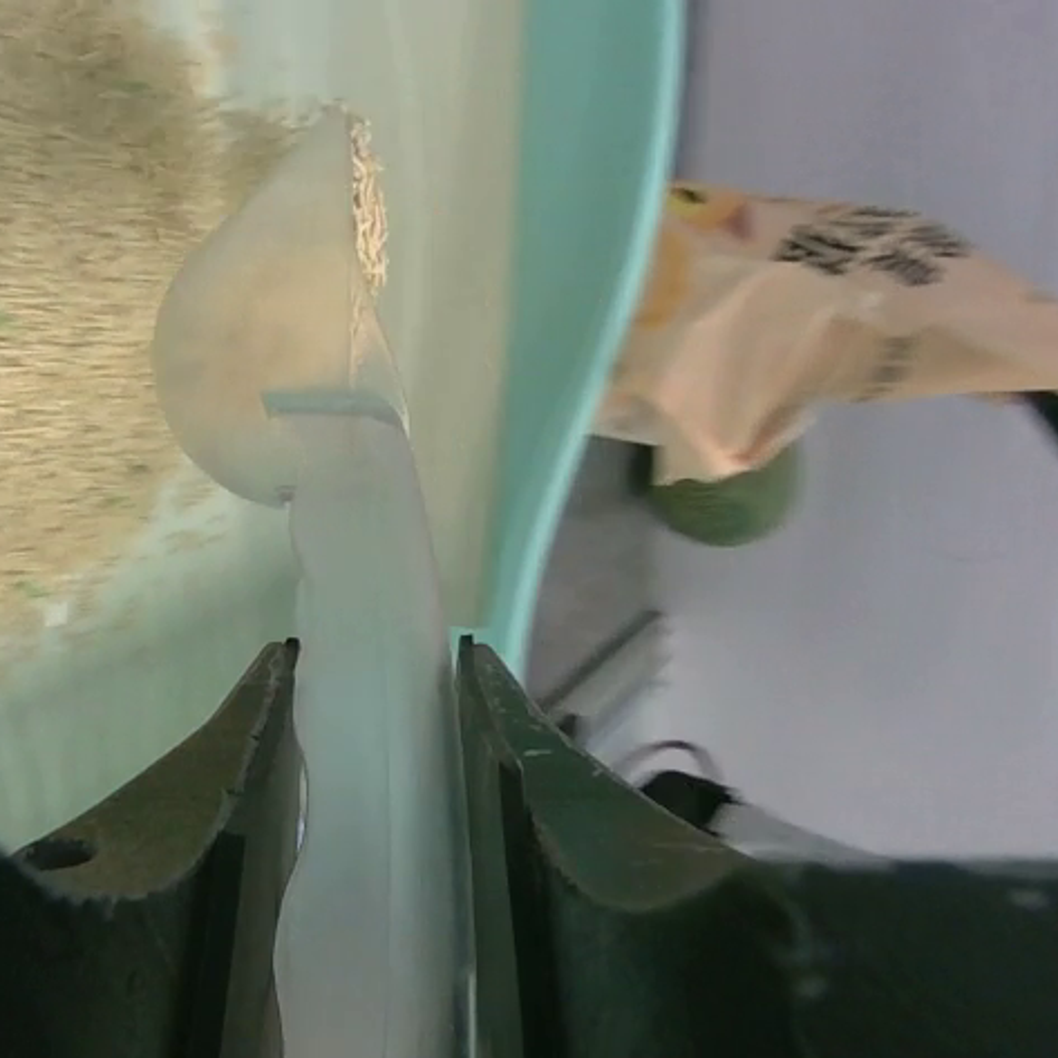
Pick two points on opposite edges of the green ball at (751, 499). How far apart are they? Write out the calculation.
Physical size ≈ 10.3 cm
Edge pixels: (668, 524), (798, 485)
Size in the image = sqrt((798 - 668)^2 + (524 - 485)^2) = 136 px
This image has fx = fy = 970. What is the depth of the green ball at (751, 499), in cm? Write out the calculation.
Distance from the camera = focal length * physical size / size in the image = 970 * 10.3 / 136 = 73.5 cm
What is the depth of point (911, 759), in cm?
85.0
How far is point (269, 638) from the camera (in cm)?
44.1
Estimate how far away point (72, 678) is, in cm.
35.0
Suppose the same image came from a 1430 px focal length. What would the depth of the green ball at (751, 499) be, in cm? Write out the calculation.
Distance from the camera = focal length * physical size / size in the image = 1430 * 10.3 / 136 = 108.3 cm
